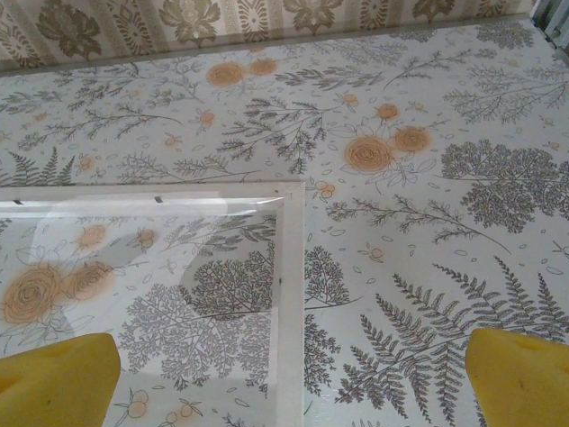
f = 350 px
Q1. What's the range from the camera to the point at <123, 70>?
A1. The camera's distance to the point at <123, 70> comes out to 39.0 centimetres.

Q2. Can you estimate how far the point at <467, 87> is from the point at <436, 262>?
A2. The point at <436, 262> and the point at <467, 87> are 19.3 centimetres apart.

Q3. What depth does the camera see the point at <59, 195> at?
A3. The range from the camera to the point at <59, 195> is 30.1 centimetres.

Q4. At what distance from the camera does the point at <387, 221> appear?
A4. Relative to the camera, the point at <387, 221> sits at a depth of 26.5 centimetres.

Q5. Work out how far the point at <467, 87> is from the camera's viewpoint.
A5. From the lens, the point at <467, 87> is about 33.5 centimetres away.

